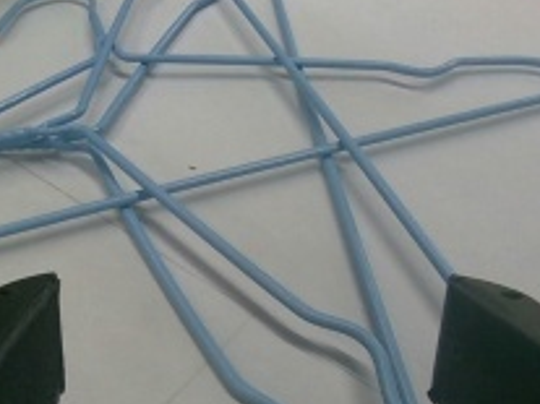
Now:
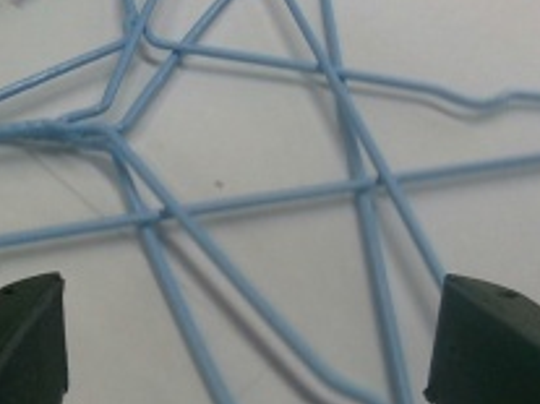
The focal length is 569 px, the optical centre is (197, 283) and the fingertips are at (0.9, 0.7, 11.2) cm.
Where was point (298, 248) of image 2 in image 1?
[271, 212]
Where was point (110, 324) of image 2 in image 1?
[99, 295]
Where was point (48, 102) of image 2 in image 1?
[29, 119]
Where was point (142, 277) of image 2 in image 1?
[125, 252]
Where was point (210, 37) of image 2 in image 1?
[175, 48]
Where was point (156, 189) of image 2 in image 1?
[133, 174]
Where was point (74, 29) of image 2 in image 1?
[49, 57]
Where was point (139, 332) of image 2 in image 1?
[127, 299]
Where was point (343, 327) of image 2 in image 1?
[319, 272]
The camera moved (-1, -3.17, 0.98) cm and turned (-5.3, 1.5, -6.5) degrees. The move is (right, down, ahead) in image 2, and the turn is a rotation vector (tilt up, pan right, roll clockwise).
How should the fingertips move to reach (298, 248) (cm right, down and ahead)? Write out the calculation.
Match in image 1: (271, 212)
Lens distortion: small
With the camera's turn undone = (271, 212) rotated by (5.3, -1.5, 6.5) degrees = (268, 166)
Disparity in y = 166 − 248 = -82 px
Pixels from centre = 166 − 283 = -117 px
Depth = (focal length × move down − pixels from centre × move ahead) / disparity = (569 × (-3.17) − (-117) × 0.98) / (-82) = (-1803.73 − (-114.66)) / (-82) = -1689.07 / (-82) = 20.6 cm
Right of the camera = (x − centre x) × depth / focal length = (298 − 197) × 20.6 / 569 = 3.7 cm
Down from the camera = (y − centre y) × depth / focal length = (248 − 283) × 20.6 / 569 = -1.3 cm
From the fingertips = (right, down, depth) − fingertips = (3.7, -1.3, 20.6) − (0.9, 0.7, 11.2) = (2.8, -2.0, 9.4) cm
Between the fingers? no
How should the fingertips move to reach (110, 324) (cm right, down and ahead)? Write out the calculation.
Match in image 1: (99, 295)
Lens distortion: small
With the camera's turn undone = (99, 295) rotated by (5.3, -1.5, 6.5) degrees = (86, 230)
Disparity in y = 230 − 324 = -94 px
Pixels from centre = 230 − 283 = -53 px
Depth = (focal length × move down − pixels from centre × move ahead) / disparity = (569 × (-3.17) − (-53) × 0.98) / (-94) = (-1803.73 − (-51.94)) / (-94) = -1751.79 / (-94) = 18.6 cm
Right of the camera = (x − centre x) × depth / focal length = (110 − 197) × 18.6 / 569 = -2.8 cm
Down from the camera = (y − centre y) × depth / focal length = (324 − 283) × 18.6 / 569 = 1.3 cm
From the fingertips = (right, down, depth) − fingertips = (-2.8, 1.3, 18.6) − (0.9, 0.7, 11.2) = (-3.7, 0.6, 7.4) cm
Between the fingers? no
